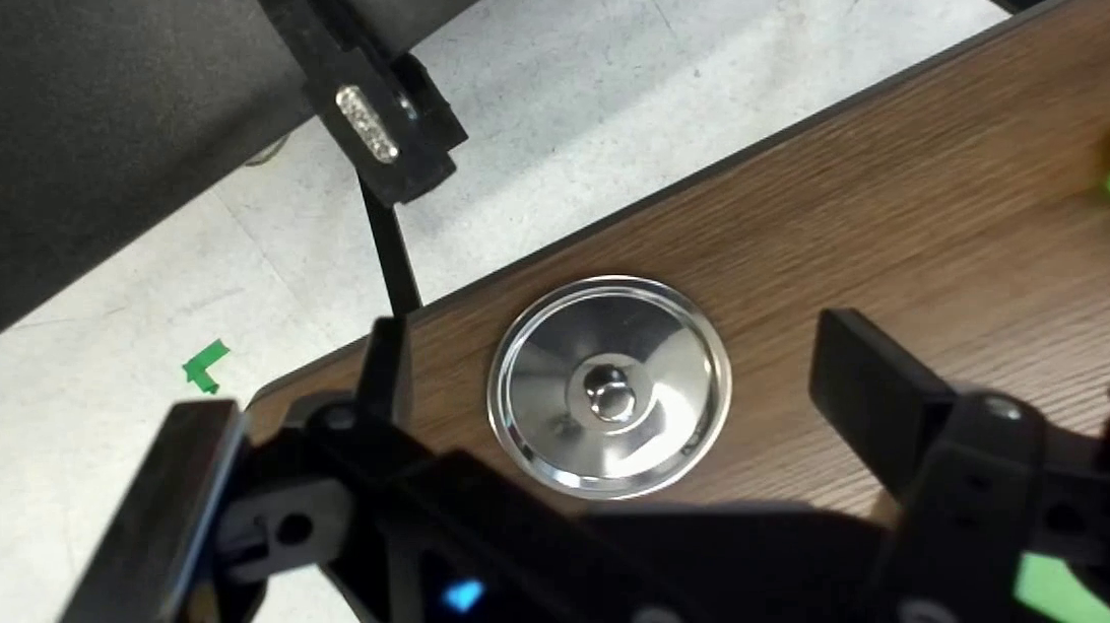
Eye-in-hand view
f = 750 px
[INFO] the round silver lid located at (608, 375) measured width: 9 cm
